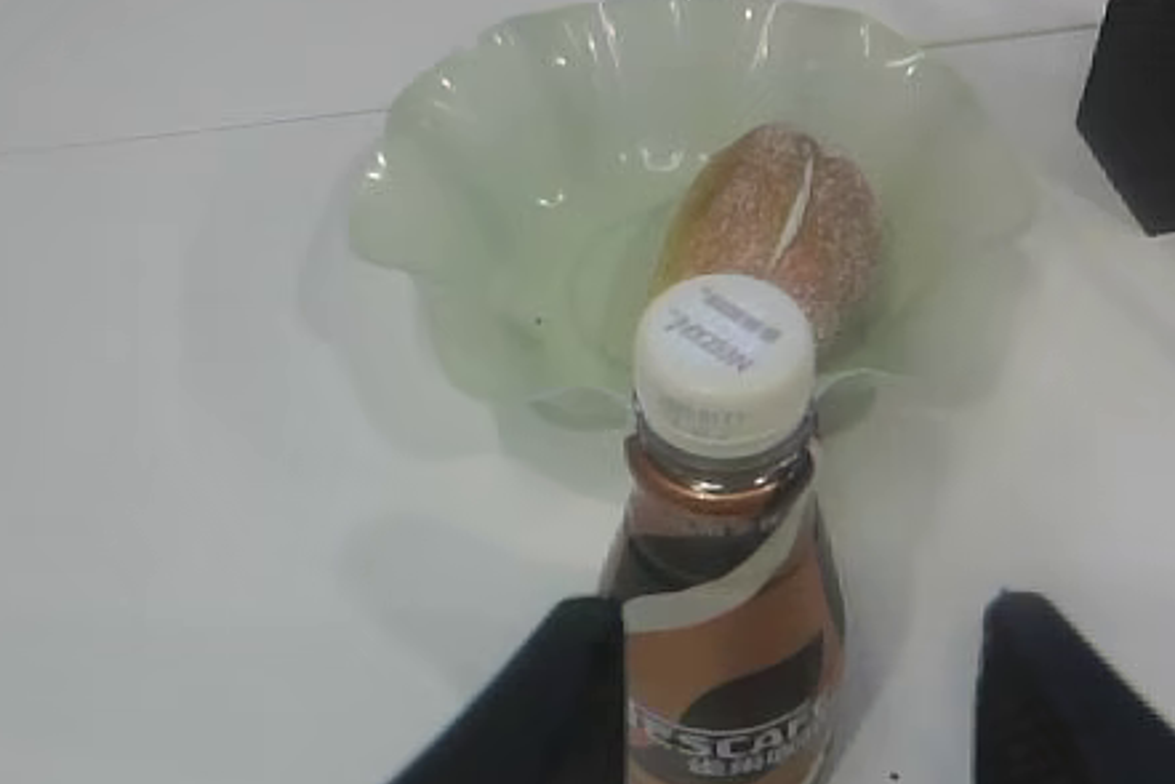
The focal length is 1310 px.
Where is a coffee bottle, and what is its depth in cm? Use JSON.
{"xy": [718, 572], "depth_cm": 25.4}
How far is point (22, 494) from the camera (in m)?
0.401
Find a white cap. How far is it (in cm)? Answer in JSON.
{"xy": [726, 348], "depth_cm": 22.7}
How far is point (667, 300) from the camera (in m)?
0.234
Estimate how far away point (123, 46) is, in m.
0.554
